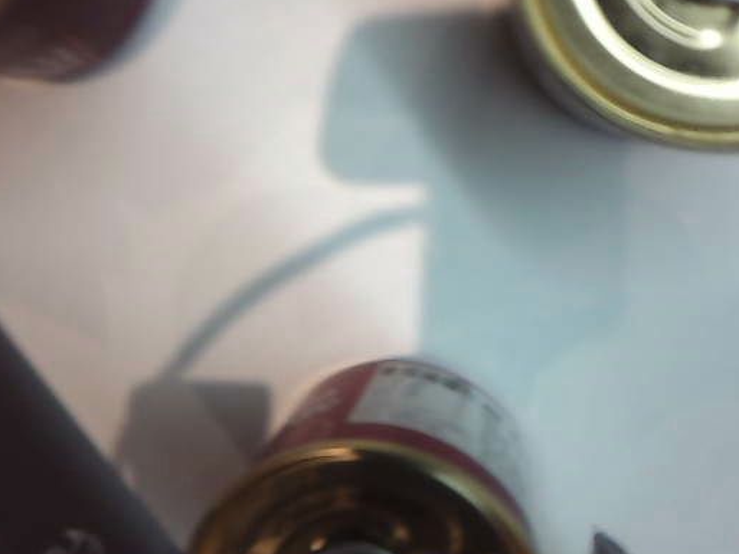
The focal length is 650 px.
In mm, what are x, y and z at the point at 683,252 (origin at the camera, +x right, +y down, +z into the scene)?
(56, -4, 113)

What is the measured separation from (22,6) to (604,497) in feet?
0.414

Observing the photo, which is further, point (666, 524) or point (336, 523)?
point (666, 524)

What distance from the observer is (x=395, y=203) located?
4.78 inches

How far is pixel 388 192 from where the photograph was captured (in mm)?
121

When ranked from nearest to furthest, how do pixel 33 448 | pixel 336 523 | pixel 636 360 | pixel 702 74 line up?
pixel 702 74 → pixel 336 523 → pixel 636 360 → pixel 33 448

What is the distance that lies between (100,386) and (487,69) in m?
0.101

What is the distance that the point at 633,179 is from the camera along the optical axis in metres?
0.113

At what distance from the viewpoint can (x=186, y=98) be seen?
0.125 m

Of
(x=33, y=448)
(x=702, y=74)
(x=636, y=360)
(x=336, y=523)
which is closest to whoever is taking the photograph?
(x=702, y=74)

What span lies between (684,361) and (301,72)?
0.287 ft

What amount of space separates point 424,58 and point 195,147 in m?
0.046

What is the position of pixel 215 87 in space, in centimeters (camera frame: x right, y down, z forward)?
(-2.8, -3.5, 12.4)

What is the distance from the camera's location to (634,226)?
0.114 meters

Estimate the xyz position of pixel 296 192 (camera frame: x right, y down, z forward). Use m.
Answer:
(-0.014, -0.016, 0.125)

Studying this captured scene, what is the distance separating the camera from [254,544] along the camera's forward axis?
9.9 cm

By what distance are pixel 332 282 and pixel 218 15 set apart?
5.2 cm

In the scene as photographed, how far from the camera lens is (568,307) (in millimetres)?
119

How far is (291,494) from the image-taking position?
0.096 meters

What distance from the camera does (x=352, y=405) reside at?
10.8 centimetres

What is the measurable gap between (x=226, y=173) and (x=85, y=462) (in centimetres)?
7.1

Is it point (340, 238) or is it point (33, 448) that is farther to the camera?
point (33, 448)
